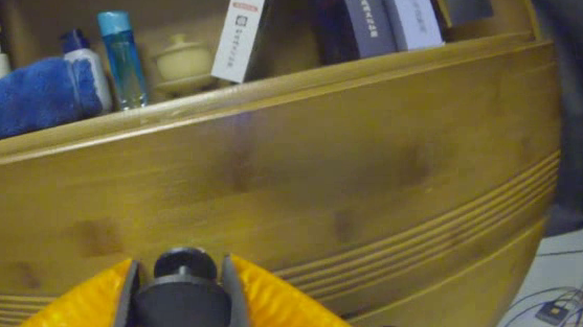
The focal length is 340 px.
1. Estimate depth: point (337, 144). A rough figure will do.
Around 0.16 meters
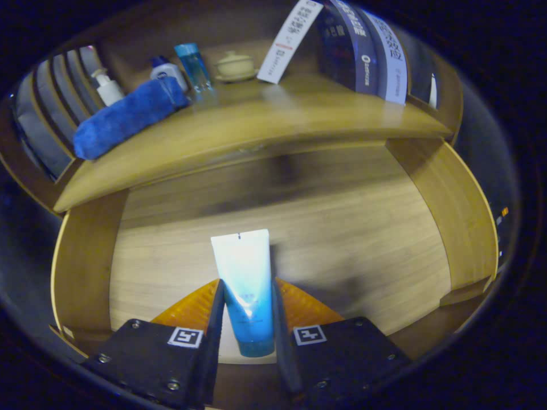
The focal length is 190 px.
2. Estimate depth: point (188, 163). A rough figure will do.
Around 0.13 meters
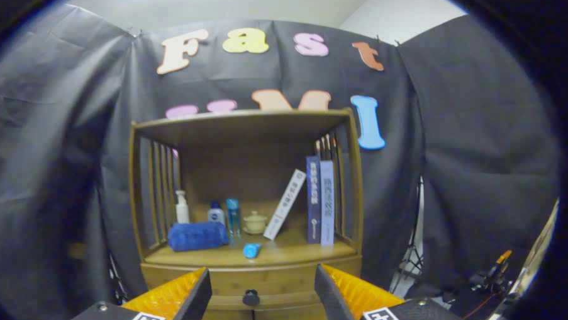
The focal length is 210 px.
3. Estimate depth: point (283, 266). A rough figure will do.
Around 0.40 meters
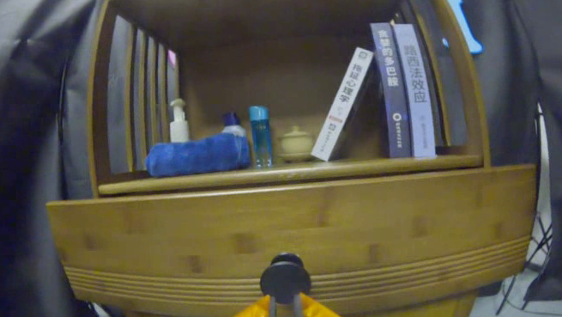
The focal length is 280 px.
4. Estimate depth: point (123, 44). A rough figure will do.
Around 0.70 meters
